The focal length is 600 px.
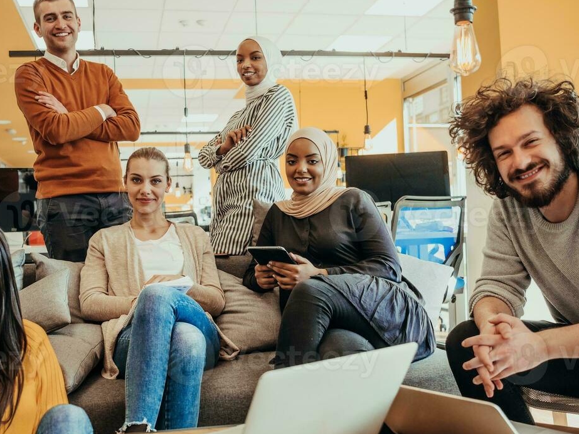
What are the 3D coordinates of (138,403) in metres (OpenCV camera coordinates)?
(-0.40, 0.50, 1.56)

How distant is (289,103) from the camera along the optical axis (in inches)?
107

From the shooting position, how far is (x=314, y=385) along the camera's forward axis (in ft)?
2.85

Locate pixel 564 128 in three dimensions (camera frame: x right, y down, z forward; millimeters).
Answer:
(694, -223, 1619)

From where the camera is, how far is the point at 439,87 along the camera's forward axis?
8.48m

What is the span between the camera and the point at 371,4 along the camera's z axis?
6020 millimetres

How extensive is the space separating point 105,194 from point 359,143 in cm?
736

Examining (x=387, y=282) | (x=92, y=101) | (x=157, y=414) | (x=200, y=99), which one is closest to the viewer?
(x=157, y=414)

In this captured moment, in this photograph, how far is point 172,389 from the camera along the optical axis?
1.67 m

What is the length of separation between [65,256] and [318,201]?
1.06m

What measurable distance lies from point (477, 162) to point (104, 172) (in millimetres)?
1417

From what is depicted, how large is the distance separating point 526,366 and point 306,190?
112cm

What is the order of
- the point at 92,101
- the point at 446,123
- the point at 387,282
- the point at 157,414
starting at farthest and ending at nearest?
the point at 446,123, the point at 92,101, the point at 387,282, the point at 157,414

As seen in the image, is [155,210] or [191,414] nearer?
[191,414]

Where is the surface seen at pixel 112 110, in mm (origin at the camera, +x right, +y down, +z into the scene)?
(-725, -438, 2429)

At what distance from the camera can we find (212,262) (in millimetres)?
2281

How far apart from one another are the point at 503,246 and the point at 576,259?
0.20 meters

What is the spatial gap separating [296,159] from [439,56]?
17.0ft

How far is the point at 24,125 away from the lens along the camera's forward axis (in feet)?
32.9

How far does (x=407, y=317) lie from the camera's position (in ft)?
6.56

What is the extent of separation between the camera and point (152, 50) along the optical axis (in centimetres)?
591

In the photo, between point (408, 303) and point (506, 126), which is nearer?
point (506, 126)

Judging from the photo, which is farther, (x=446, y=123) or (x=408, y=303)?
(x=446, y=123)
